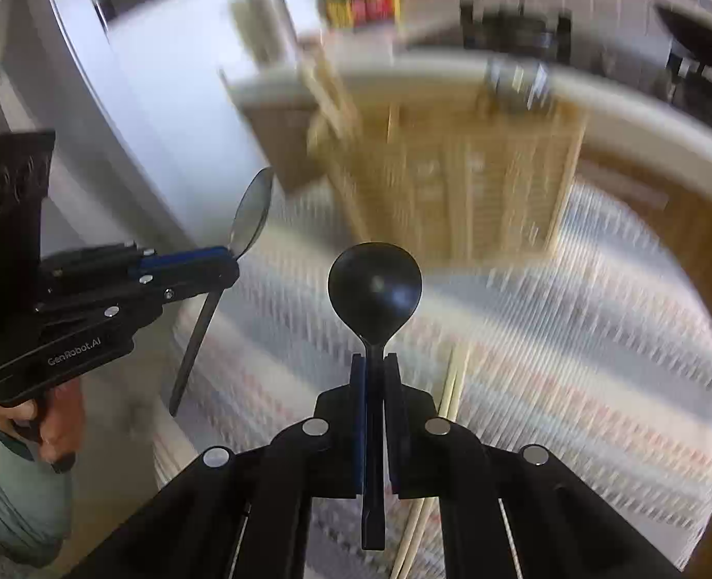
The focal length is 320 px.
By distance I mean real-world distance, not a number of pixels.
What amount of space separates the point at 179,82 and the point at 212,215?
11.40 inches

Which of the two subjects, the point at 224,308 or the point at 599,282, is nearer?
the point at 599,282

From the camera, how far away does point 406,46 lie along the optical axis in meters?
0.406

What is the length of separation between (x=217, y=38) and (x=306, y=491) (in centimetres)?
69.0

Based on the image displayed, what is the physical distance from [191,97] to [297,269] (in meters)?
0.433

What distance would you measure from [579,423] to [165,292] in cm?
26.4

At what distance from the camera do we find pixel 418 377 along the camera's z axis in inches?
9.09

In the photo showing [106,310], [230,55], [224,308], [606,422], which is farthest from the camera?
[230,55]

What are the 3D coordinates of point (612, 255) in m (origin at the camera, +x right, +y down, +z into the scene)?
(0.244, -0.033, 0.228)

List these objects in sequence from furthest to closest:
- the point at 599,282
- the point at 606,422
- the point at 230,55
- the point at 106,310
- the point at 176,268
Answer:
the point at 230,55, the point at 599,282, the point at 606,422, the point at 176,268, the point at 106,310

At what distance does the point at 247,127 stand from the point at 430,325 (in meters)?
0.573

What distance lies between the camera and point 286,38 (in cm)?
44.6

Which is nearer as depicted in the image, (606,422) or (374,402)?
(374,402)

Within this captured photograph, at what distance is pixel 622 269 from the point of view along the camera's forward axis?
0.714 feet

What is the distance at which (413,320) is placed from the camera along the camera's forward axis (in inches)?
10.19

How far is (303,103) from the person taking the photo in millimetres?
441

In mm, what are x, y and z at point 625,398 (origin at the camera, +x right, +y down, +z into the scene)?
(203, 84, 164)

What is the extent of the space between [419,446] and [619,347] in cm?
22.4

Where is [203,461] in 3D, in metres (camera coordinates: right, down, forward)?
(-0.037, 0.041, 0.061)

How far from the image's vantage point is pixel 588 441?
16.1 centimetres

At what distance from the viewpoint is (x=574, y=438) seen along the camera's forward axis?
0.167 meters

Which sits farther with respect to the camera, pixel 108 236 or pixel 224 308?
pixel 108 236

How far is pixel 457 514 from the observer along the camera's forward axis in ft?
0.157
